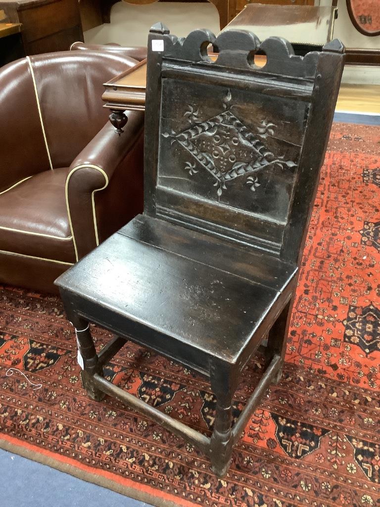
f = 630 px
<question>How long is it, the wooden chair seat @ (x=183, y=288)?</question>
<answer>About 1.5 feet</answer>
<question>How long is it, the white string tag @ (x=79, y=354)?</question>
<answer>About 0.3 feet</answer>
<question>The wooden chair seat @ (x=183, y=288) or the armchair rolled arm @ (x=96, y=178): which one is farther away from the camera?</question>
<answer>The armchair rolled arm</answer>
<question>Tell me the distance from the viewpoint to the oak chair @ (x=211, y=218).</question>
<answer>About 5.0 feet</answer>
